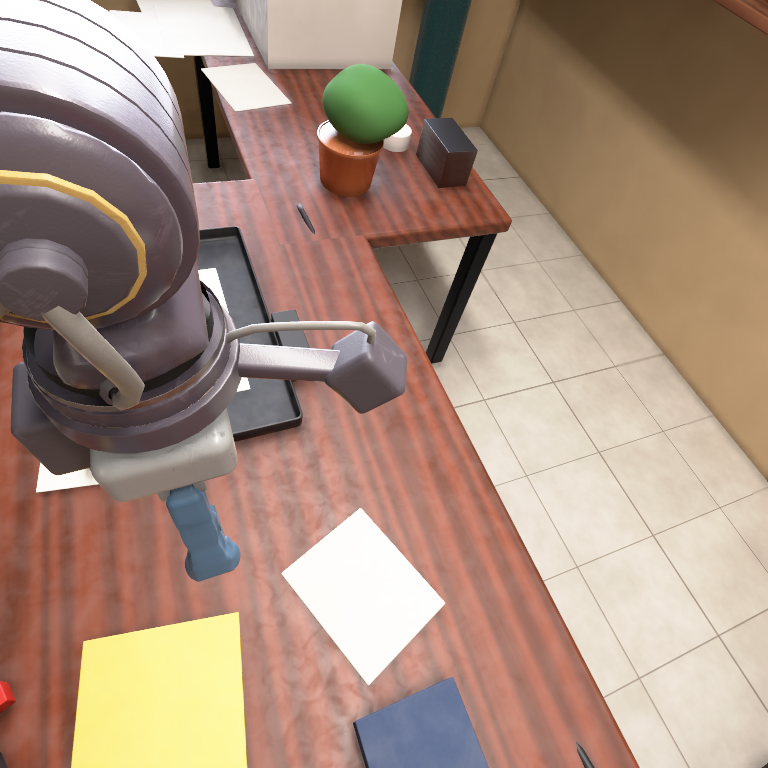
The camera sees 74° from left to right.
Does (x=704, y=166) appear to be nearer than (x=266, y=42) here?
No

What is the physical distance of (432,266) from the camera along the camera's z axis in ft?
8.11

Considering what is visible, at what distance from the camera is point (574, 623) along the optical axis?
5.293ft

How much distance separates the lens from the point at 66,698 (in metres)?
0.71

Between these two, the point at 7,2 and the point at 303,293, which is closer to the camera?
the point at 7,2

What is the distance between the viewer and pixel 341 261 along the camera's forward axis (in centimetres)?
130.3

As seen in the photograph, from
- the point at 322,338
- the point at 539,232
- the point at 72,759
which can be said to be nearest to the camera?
the point at 72,759

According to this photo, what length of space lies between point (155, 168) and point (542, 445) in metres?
2.01

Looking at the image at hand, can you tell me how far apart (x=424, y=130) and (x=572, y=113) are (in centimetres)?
146.8

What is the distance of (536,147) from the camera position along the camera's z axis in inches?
113.87

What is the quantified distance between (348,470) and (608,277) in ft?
7.10

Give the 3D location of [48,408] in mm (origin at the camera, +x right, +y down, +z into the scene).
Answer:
(-108, 8, 162)

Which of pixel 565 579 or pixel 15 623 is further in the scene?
pixel 565 579

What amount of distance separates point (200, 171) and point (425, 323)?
1.43 metres

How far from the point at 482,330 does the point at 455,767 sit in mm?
1791

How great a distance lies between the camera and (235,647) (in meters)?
0.77

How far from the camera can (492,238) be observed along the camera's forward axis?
159.9 cm

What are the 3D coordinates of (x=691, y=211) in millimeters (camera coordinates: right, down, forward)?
(1294, -726, 2127)

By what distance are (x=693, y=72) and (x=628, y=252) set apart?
75.2 cm

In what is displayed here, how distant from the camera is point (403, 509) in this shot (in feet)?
3.11

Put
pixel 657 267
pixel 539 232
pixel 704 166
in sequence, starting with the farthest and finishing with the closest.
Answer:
pixel 539 232, pixel 657 267, pixel 704 166

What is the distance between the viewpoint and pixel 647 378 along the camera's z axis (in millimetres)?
2287

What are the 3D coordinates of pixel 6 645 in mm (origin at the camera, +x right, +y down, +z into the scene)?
(-544, 377, 728)
